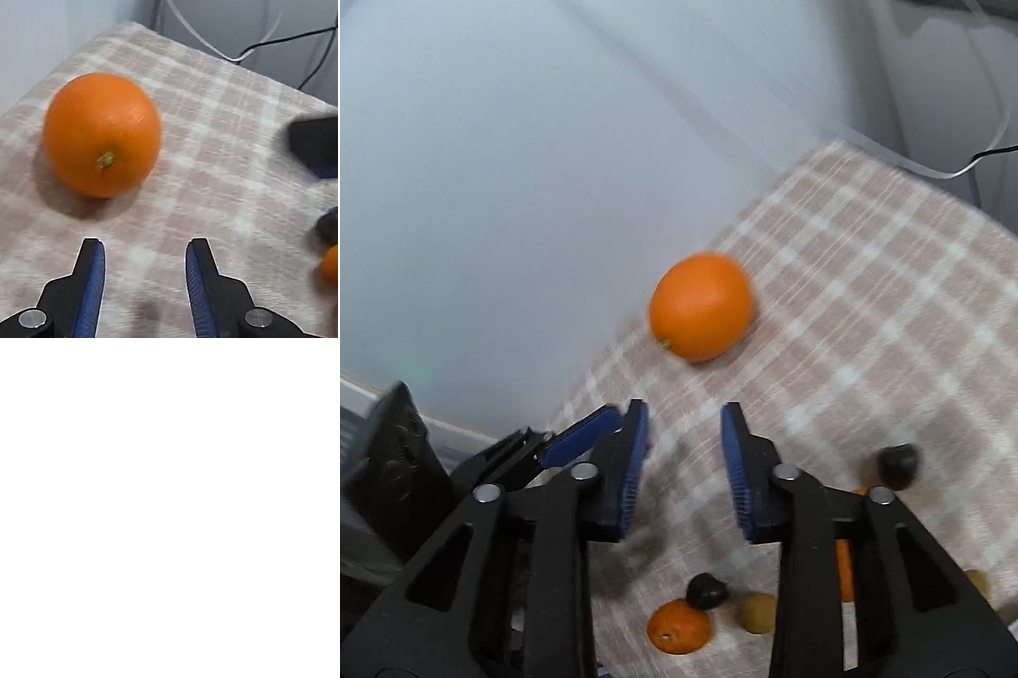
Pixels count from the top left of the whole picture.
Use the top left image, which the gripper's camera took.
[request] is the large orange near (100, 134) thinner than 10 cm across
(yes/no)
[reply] Yes.
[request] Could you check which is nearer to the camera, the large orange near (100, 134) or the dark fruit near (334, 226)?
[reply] That's the large orange.
